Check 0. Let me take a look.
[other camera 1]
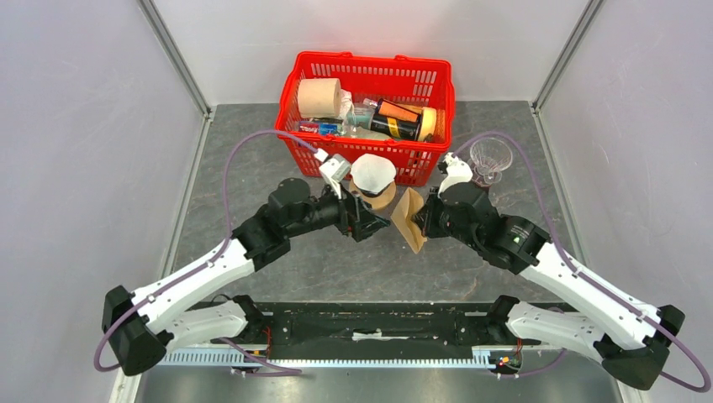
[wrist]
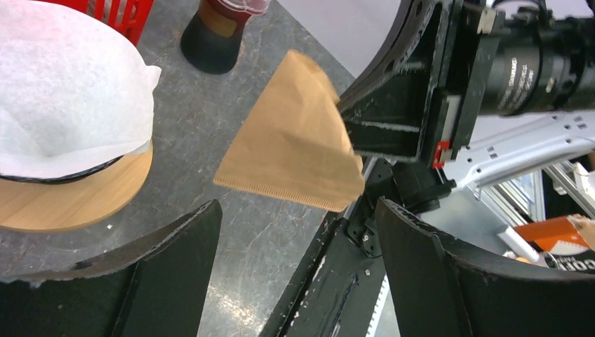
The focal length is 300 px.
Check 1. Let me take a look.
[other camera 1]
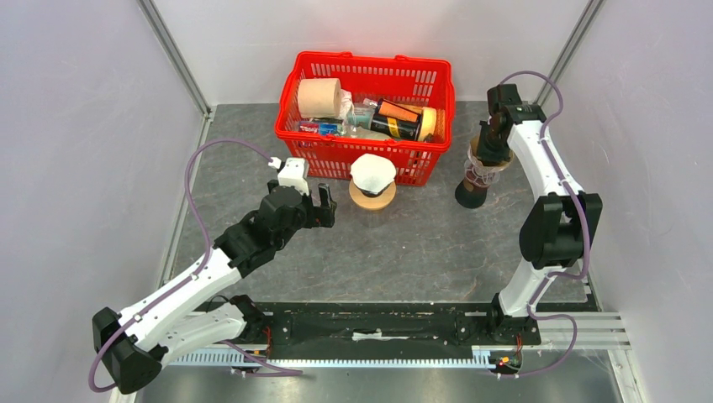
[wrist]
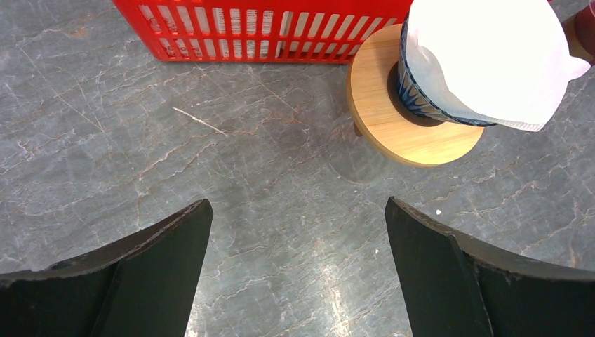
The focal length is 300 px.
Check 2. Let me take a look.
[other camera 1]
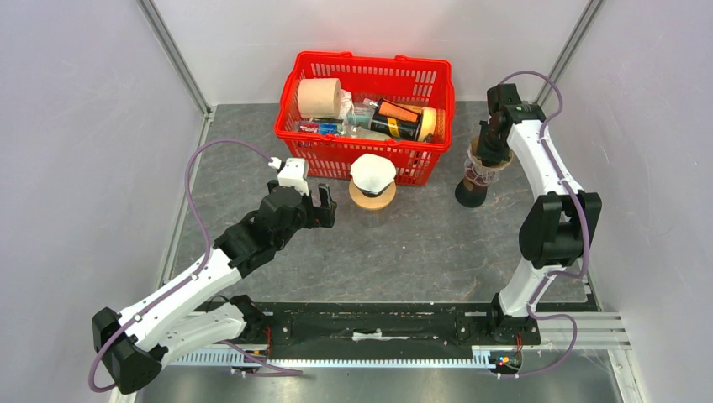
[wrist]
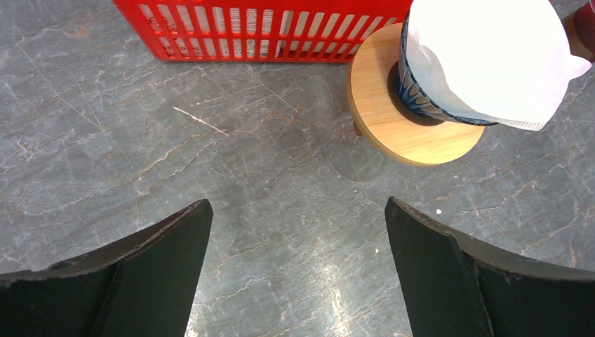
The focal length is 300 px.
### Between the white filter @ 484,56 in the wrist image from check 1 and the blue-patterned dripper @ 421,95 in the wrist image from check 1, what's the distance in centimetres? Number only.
3.6

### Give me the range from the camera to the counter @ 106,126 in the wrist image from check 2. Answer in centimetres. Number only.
32.2

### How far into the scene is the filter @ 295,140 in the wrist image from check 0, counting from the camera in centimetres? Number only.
18.6

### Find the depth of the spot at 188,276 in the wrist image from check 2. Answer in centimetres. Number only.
11.7

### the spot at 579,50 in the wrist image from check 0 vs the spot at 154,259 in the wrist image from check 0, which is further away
spot at 579,50 in the wrist image from check 0

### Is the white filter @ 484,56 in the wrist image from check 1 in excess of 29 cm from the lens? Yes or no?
no

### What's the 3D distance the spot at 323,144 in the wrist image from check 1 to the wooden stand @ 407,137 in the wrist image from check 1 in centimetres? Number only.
15.1

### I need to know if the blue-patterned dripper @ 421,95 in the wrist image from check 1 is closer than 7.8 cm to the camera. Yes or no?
no

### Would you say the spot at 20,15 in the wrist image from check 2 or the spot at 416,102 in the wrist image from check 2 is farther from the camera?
spot at 20,15 in the wrist image from check 2

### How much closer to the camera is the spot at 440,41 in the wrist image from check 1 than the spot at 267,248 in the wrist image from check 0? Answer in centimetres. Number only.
25.8

